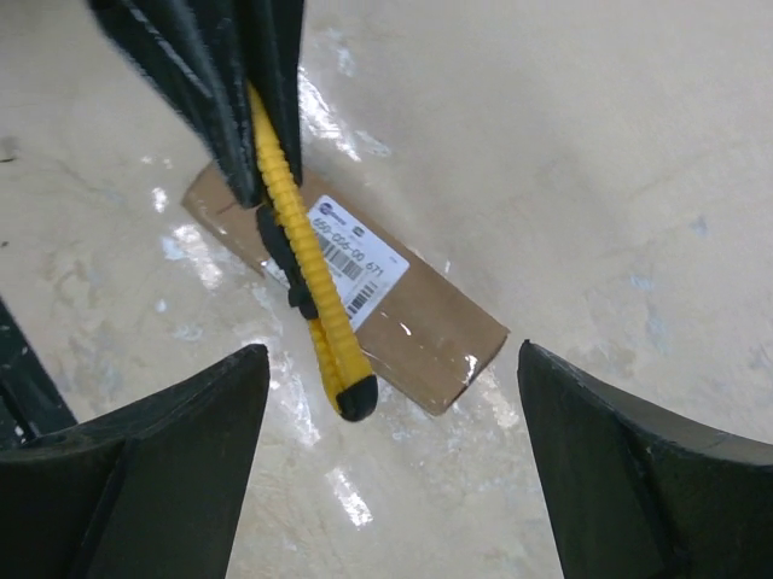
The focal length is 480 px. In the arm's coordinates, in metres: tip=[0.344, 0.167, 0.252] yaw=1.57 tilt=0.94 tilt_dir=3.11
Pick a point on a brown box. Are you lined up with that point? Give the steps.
Brown box: at (428, 340)
Spot straight below the gripper: (386, 339)
Gap right in the image ≈ 0.028 m
Gap up in the image ≈ -0.001 m
Image right, in the arm's axes = (cos(yaw), sin(yaw)) = (cos(1.57), sin(1.57)) = (0.001, 1.000)
Image up, in the arm's axes = (-sin(yaw), cos(yaw)) = (-1.000, 0.001)
Move = gap right * image right + gap up * image up = 0.028 * (0.001, 1.000) + (-0.001) * (-1.000, 0.001) = (0.001, 0.028) m
Target = tip + move = (0.344, 0.167) + (0.001, 0.028) = (0.345, 0.195) m
Length of the move = sqrt(0.001^2 + 0.028^2) = 0.028 m
Lined up (within 0.02 m)? 0.028 >= 0.02, so no
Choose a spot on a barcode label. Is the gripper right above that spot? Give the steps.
Barcode label: at (355, 268)
Spot straight below the gripper: (386, 339)
Gap right in the image ≈ -0.021 m
Gap up in the image ≈ 0.048 m
Image right, in the arm's axes = (cos(yaw), sin(yaw)) = (cos(1.57), sin(1.57)) = (0.001, 1.000)
Image up, in the arm's axes = (-sin(yaw), cos(yaw)) = (-1.000, 0.001)
Move = gap right * image right + gap up * image up = -0.021 * (0.001, 1.000) + 0.048 * (-1.000, 0.001) = (-0.048, -0.021) m
Target = tip + move = (0.344, 0.167) + (-0.048, -0.021) = (0.296, 0.146) m
Length of the move = sqrt((-0.048)^2 + (-0.021)^2) = 0.052 m
Lined up (within 0.02 m)? 0.052 >= 0.02, so no
